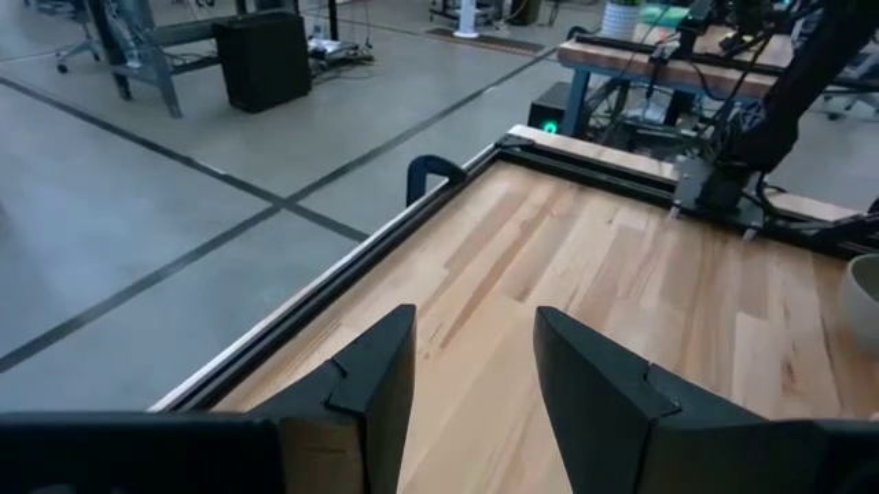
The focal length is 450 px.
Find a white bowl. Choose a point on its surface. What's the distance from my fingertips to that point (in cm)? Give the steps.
Where the fingertips would meet: at (483, 328), depth ≈ 11.0 cm
White bowl: at (859, 288), depth ≈ 45.3 cm
Forward = object depth - fingertip depth = 45.3 - 11.0 = 34.3 cm
Right of the fingertips ≈ 41.8 cm
Down from the fingertips ≈ 2.0 cm
Straight-line distance = √(forward² + right² + down²) = √(34.3² + 41.8² + 2.0²) = 54.1 cm
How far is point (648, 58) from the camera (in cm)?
155.7
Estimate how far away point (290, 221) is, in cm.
220.3
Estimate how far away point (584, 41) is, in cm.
170.0
